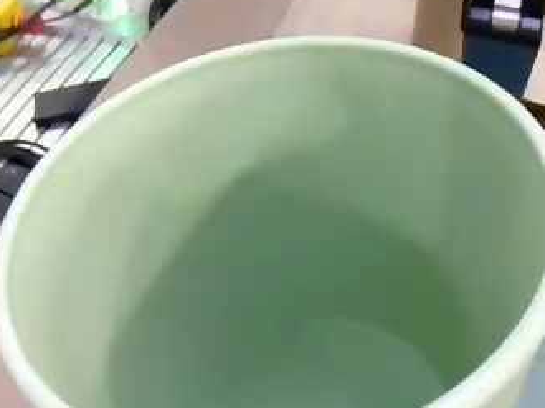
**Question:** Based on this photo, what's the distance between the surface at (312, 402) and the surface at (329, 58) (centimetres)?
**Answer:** 10

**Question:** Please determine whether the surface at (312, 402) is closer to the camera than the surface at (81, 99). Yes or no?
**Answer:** yes

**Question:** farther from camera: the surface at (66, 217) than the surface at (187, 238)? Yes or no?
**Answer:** no

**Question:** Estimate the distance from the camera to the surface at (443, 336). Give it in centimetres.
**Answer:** 14

